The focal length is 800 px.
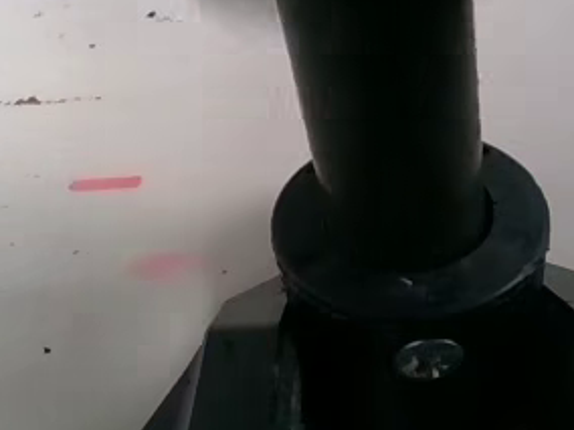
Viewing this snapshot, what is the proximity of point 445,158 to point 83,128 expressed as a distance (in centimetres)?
7.9

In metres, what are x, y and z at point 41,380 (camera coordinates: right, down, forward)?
(-0.031, 0.021, 0.100)

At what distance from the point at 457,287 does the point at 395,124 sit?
0.02 metres

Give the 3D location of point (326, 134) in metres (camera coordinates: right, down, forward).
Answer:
(0.004, -0.007, 0.070)

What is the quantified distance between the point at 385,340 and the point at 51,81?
91mm

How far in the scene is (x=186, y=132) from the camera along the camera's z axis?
0.420 ft

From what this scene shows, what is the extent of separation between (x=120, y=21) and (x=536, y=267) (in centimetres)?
10.2

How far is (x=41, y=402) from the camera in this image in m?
0.10

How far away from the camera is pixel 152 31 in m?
0.15

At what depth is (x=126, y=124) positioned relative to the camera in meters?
0.13

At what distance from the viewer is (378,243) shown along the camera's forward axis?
0.07 meters

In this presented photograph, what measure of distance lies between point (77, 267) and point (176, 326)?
0.02m

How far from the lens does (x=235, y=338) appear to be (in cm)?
7.6

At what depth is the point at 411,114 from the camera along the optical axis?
6.5 centimetres

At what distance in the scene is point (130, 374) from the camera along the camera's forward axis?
0.324 ft

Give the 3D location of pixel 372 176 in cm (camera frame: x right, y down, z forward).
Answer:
(0.8, -0.3, 7.0)

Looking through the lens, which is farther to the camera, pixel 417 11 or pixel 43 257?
pixel 43 257

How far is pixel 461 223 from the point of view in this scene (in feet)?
0.24

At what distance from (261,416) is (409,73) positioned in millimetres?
31
